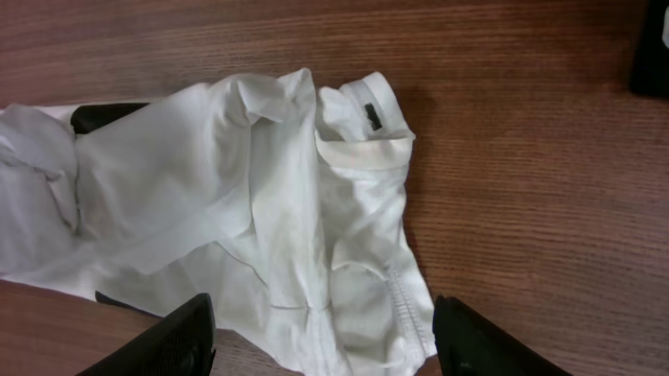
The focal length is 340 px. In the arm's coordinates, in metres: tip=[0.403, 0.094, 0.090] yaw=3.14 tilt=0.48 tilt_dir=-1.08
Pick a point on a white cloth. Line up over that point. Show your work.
White cloth: at (240, 196)
Where the gripper would land: (372, 251)
Error right in the image ≈ -0.069 m
Error up in the image ≈ 0.029 m
Image right, in the arm's axes = (cos(yaw), sin(yaw)) = (cos(3.14), sin(3.14)) = (-1.000, 0.002)
Image up, in the arm's axes = (-sin(yaw), cos(yaw)) = (-0.002, -1.000)
Move = error right · image right + error up · image up = -0.069 · (-1.000, 0.002) + 0.029 · (-0.002, -1.000) = (0.069, -0.029) m
Goal = tip + move = (0.403, 0.094) + (0.069, -0.029) = (0.472, 0.065) m
Length of the move = √(0.069² + (-0.029)²) = 0.075 m
Lined up to begin with (within 0.02 m)? 0.075 ≥ 0.02, so no
